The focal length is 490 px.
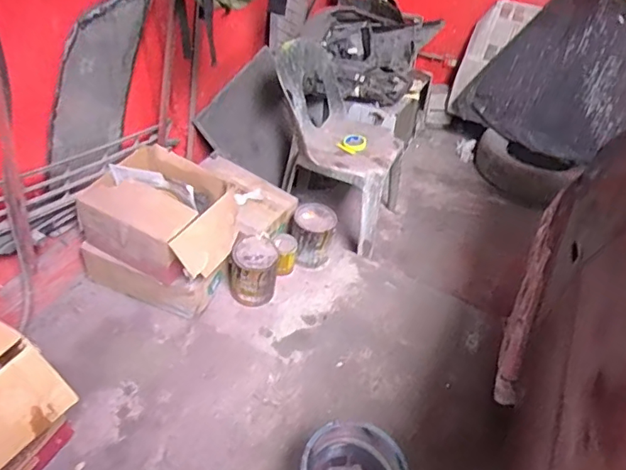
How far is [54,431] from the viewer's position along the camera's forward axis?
1324mm

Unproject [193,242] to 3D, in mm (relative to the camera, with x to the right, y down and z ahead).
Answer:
(-373, 23, 1539)

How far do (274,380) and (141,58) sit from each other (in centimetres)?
129.1

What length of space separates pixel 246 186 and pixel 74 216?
0.630 meters

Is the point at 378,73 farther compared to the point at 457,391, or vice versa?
the point at 378,73

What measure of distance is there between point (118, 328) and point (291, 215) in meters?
0.768

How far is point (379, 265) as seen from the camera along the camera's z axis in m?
2.056

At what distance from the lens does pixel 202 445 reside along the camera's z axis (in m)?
1.447

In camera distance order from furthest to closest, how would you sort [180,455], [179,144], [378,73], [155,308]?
[378,73]
[179,144]
[155,308]
[180,455]

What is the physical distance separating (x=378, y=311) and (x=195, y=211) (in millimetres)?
787

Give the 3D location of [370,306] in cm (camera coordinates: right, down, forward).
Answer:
(22.0, 27.6, 189.4)

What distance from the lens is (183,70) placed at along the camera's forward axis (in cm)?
191.9

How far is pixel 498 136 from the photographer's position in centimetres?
275.0

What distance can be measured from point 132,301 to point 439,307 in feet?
3.834

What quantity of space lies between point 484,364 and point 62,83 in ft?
5.531

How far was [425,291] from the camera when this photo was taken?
205.3 cm

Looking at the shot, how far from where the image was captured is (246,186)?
1.952 meters

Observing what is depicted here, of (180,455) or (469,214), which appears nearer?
(180,455)

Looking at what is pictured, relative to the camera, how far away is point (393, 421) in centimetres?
156.7

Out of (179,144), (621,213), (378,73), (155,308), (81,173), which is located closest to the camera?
(621,213)

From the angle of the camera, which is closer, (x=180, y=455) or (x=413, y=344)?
(x=180, y=455)

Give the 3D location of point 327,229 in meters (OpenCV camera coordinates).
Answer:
(0.057, -0.023, 1.897)

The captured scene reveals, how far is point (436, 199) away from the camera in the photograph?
251.8 cm
